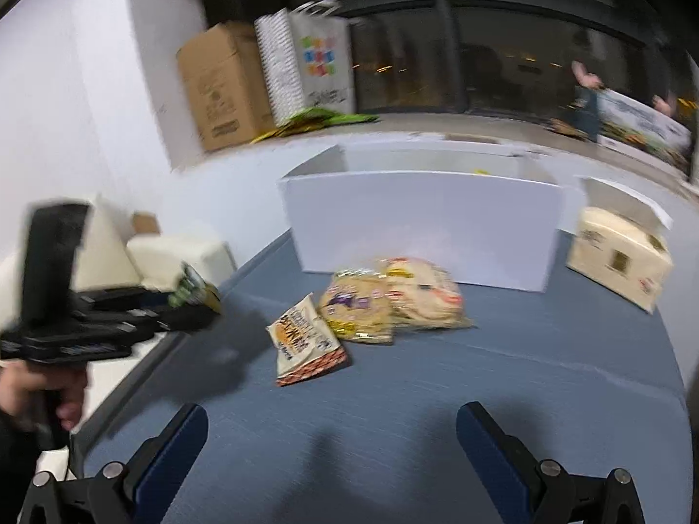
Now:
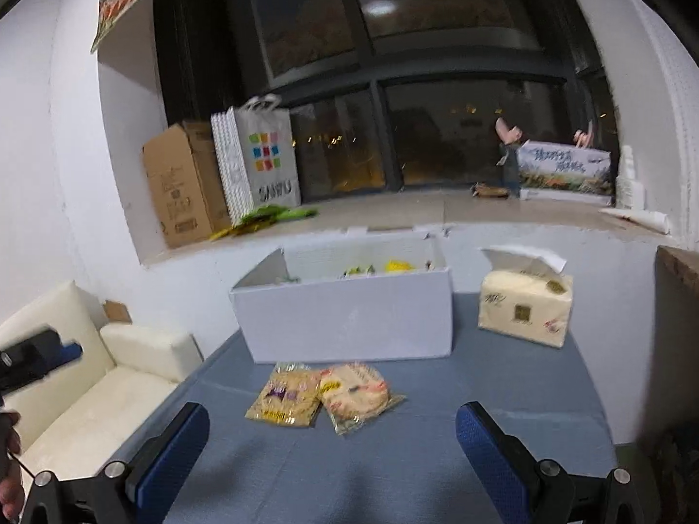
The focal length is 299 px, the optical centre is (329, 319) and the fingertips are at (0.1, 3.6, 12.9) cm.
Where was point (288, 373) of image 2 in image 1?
[355, 277]
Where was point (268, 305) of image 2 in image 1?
[330, 196]
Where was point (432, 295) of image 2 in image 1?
[538, 210]
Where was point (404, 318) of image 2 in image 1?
[501, 233]
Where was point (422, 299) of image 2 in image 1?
[524, 213]
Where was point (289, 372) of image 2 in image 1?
[357, 276]
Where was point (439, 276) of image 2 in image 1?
[549, 189]
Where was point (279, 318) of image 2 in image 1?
[344, 214]
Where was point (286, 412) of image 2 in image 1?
[356, 323]
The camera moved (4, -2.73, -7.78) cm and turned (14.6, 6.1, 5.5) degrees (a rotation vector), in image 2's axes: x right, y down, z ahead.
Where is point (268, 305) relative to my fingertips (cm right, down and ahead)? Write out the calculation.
Same point in image 1: (330, 196)
Lens distortion: too large to triangulate
Depth by eye ≈ 37.9 cm
Right of the camera = (x - centre x) × depth / focal length = (268 - 329) × 37.9 / 299 = -7.7 cm
Down from the camera = (y - centre y) × depth / focal length = (305 - 319) × 37.9 / 299 = -1.8 cm
Offset = (right, down, depth) - fingertips = (-7.7, -1.8, 37.9) - (0.1, 3.6, 12.9) = (-7.8, -5.4, 25.0) cm
Would the fingertips close on that exact spot? no
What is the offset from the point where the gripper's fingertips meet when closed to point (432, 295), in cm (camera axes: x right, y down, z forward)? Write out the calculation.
Same point in image 1: (538, 210)
Lens distortion: too large to triangulate
Depth by eye ≈ 32.6 cm
Right of the camera ≈ 11.8 cm
Down from the camera ≈ -2.8 cm
Offset = (right, down, depth) - fingertips = (11.8, -2.8, 32.6) - (0.1, 3.6, 12.9) = (11.7, -6.4, 19.7) cm
Would the fingertips close on that exact spot? no
